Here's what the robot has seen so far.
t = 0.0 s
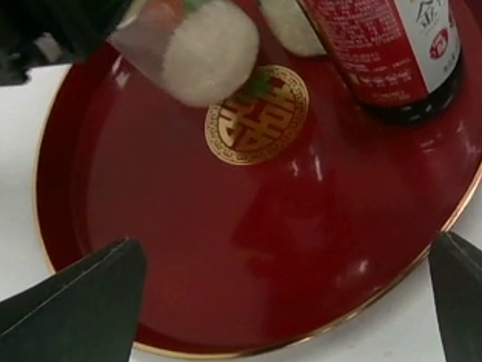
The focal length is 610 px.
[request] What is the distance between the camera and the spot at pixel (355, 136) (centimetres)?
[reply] 33.4 cm
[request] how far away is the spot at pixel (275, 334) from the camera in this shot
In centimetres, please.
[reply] 30.6 cm
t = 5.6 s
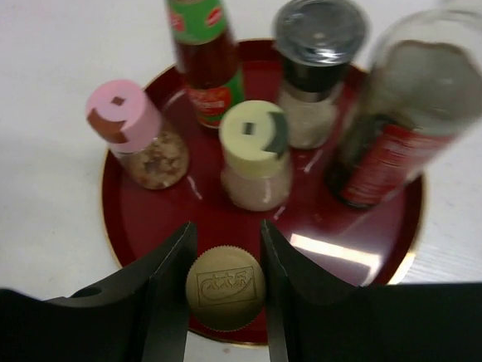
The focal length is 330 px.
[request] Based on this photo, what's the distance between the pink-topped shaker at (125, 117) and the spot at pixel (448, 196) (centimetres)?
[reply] 29.5 cm
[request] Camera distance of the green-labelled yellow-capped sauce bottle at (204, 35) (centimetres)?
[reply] 22.1 cm
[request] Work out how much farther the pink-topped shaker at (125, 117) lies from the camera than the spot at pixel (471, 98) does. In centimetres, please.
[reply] 8.6 cm
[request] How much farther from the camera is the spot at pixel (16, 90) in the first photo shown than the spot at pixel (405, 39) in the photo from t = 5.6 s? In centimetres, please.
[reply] 35.5 cm
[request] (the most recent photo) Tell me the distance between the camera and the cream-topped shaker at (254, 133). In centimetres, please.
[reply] 22.2 cm
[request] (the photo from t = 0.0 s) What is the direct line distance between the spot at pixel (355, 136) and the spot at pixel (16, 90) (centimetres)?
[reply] 30.1 cm
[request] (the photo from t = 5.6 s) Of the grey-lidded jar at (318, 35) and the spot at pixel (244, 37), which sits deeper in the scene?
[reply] The spot at pixel (244, 37)
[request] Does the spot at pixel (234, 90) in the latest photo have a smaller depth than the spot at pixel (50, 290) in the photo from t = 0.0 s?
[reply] No
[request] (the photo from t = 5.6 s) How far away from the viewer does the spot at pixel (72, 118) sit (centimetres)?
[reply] 37.1 cm
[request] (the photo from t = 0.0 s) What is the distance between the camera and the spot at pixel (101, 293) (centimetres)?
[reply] 12.3 cm
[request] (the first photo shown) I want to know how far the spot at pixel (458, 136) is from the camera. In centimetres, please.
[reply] 30.3 cm
